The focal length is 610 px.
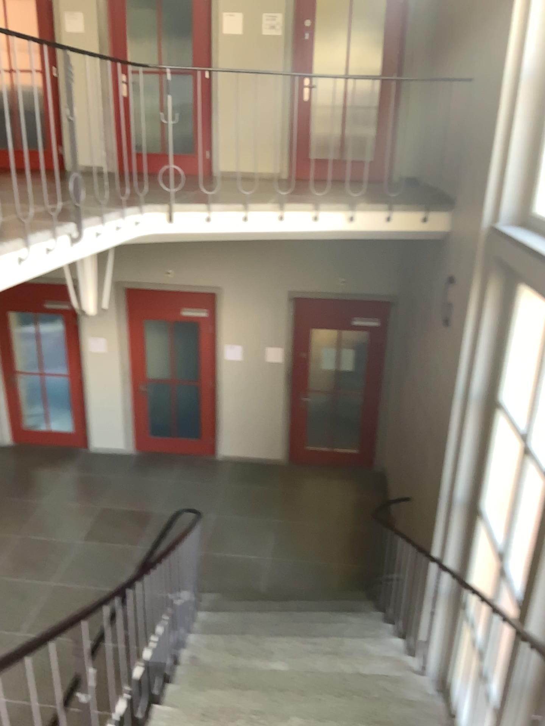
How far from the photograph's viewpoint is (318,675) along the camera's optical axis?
3.81 metres

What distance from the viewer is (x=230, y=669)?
386cm

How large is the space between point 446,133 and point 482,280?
1.19 metres

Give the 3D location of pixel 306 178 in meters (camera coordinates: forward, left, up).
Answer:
(4.62, -0.25, 1.38)

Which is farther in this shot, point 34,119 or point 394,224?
point 394,224

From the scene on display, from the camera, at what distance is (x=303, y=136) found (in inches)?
179

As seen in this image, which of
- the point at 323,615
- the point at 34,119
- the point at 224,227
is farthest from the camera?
the point at 323,615

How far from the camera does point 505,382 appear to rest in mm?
3980

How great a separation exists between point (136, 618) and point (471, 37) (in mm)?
4221

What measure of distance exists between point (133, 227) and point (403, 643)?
351 cm

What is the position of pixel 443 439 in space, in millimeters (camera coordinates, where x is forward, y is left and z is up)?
(4672, -1290, -601)

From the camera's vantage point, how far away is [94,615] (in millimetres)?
2361

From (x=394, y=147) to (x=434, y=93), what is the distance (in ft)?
1.51

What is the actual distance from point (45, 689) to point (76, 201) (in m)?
2.56

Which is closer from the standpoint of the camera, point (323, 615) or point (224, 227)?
point (224, 227)

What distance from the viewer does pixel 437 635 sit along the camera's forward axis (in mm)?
4160

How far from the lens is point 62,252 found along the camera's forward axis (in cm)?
340

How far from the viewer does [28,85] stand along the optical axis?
9.16ft

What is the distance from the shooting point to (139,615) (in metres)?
2.97

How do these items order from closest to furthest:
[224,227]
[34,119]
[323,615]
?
[34,119], [224,227], [323,615]

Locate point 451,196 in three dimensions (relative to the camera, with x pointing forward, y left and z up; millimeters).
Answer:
(4496, -1304, 1213)

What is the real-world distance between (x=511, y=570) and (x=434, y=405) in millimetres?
1720
